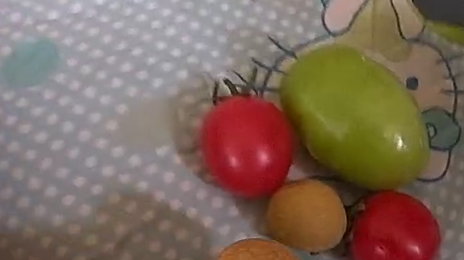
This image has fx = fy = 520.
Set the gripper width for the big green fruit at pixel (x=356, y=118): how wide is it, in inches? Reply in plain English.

A grasp on the big green fruit at pixel (x=356, y=118) requires a jaw opening of about 1.5 in.

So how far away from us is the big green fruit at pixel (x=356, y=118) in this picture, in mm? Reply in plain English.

Measured from the camera, the big green fruit at pixel (x=356, y=118) is 157 mm away.

